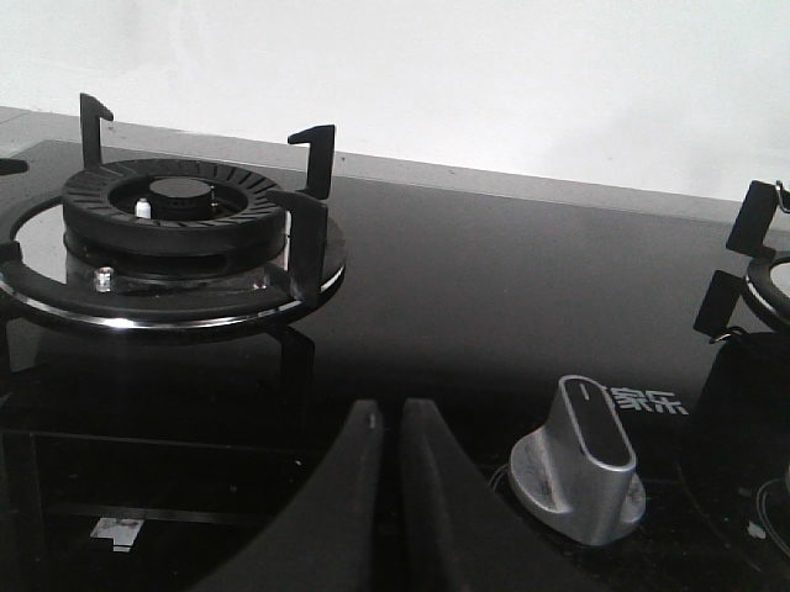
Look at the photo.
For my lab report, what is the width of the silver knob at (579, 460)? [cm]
4.2 cm
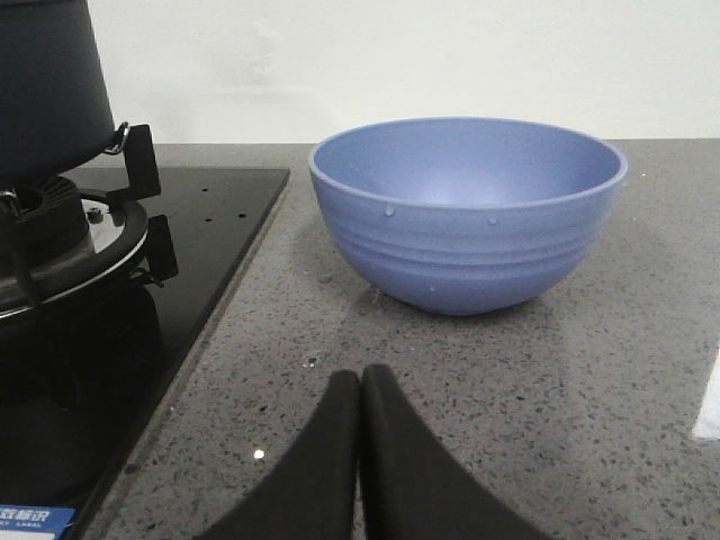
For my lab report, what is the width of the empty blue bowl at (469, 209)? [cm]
12.0 cm
